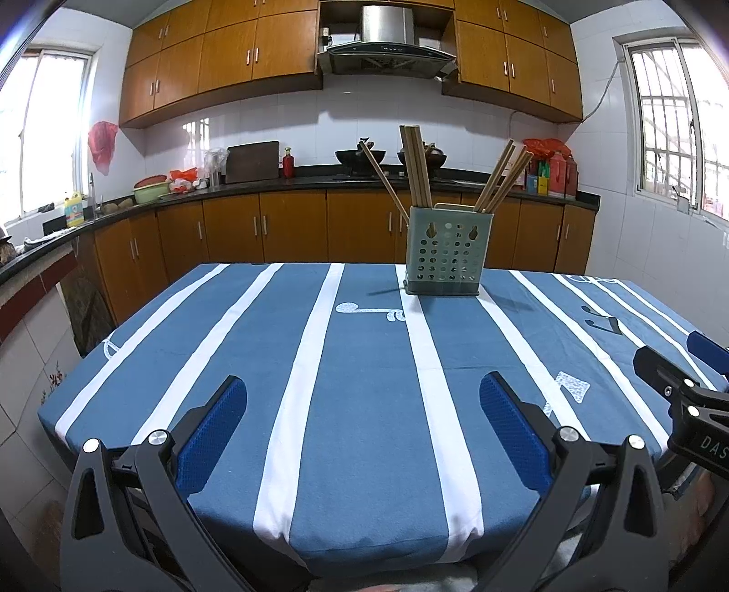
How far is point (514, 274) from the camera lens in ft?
1.874

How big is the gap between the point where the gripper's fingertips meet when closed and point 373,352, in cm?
19.4

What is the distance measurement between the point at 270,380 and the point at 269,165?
197.8 cm

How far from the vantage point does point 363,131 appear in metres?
1.817

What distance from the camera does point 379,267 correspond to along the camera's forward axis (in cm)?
57.9

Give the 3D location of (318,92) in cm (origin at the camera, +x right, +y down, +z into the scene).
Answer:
(-33.7, -150.9, 167.0)

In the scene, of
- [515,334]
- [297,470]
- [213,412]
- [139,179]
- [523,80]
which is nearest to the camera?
[213,412]

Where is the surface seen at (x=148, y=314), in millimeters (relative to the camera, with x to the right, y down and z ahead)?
(-362, 32, 372)

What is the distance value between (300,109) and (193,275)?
5.877 feet

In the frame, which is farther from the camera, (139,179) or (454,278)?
(139,179)

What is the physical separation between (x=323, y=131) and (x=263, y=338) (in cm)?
194.0

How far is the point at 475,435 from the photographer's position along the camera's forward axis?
0.682 ft

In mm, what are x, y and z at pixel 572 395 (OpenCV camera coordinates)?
(232, 111, 234)

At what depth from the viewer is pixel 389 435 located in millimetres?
213

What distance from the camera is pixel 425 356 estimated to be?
12.36 inches

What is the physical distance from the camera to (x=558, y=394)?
0.240 m

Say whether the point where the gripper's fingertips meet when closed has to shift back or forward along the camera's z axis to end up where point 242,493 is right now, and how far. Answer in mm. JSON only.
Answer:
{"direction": "forward", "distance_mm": 21}

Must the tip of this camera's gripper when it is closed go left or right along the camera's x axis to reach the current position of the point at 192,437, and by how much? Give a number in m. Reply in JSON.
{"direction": "left", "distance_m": 0.054}

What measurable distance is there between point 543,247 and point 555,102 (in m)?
1.171

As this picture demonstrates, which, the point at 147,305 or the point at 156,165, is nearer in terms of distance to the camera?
the point at 147,305

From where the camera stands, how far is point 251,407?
23.4 cm

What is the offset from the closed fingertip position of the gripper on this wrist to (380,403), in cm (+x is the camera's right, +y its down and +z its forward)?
(1.6, 6.5, 11.7)

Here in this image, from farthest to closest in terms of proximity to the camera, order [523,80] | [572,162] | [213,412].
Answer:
[572,162], [523,80], [213,412]

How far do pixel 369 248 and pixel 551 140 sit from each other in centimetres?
185.9

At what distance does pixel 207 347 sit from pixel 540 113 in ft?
8.531

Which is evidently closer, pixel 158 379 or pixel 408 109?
pixel 158 379

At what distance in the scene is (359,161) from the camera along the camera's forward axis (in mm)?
1576
